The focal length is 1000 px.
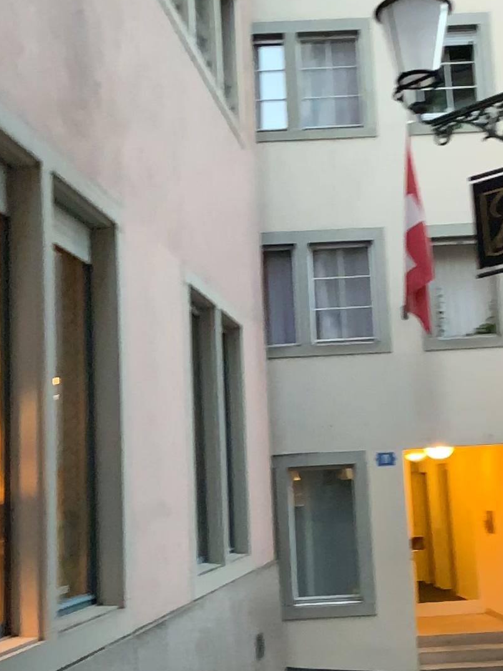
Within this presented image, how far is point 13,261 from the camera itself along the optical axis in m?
4.39

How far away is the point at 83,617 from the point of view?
465 centimetres

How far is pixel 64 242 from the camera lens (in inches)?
189

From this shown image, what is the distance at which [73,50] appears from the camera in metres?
4.98

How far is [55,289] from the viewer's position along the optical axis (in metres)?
4.69

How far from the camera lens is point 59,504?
15.1 ft

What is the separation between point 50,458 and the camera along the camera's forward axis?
172 inches
